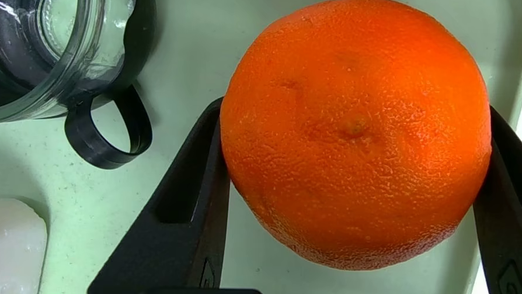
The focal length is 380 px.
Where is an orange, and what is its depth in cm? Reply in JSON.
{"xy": [357, 114], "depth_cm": 8.4}
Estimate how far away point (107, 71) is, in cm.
12.8
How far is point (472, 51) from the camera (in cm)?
15.1
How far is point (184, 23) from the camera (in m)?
0.161
